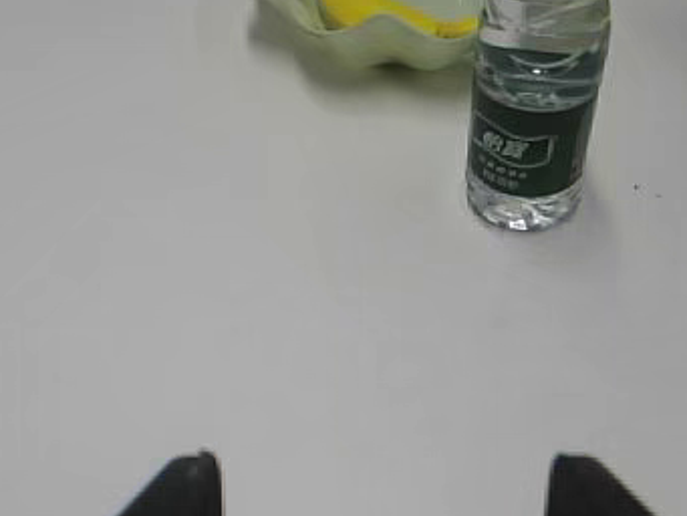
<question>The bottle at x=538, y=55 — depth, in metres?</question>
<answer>0.418 metres</answer>
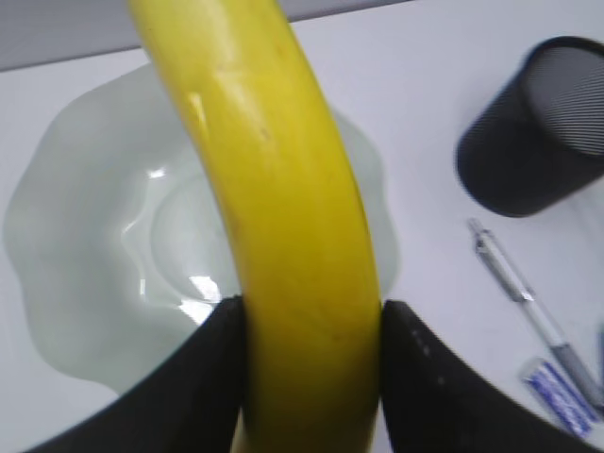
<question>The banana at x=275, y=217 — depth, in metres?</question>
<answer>0.091 metres</answer>
